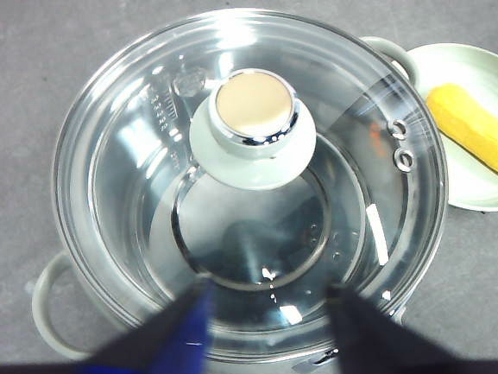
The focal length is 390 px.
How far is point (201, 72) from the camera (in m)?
0.308
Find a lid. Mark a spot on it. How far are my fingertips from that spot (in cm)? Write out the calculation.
Where the fingertips would meet: pixel (268, 287), depth ≈ 13.3 cm
Lid: pixel (374, 173), depth ≈ 29.6 cm
Forward = object depth - fingertip depth = 29.6 - 13.3 = 16.3 cm
Right of the fingertips ≈ 7.9 cm
Down from the fingertips ≈ -5.3 cm
Total distance = sqrt(forward^2 + right^2 + down^2) = sqrt(16.3^2 + 7.9^2 + (-5.3)^2) = 18.9 cm
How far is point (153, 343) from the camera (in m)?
0.086
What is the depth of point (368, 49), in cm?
28.4
